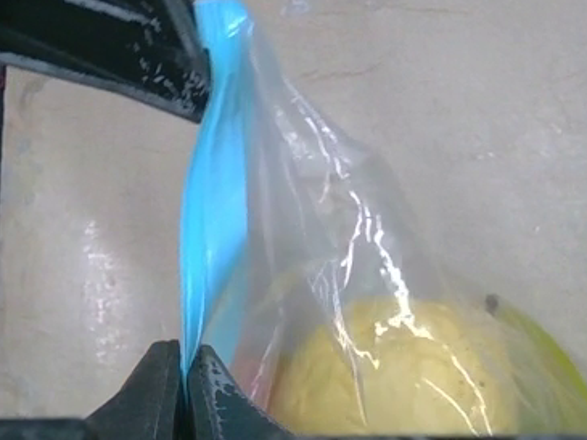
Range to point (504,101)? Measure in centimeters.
37.1 cm
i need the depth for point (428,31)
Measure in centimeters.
39.0 cm
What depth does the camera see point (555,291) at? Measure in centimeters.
33.7 cm
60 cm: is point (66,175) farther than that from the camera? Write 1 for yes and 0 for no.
0
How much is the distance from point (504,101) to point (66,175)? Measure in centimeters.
23.6 cm
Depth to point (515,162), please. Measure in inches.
14.2 in
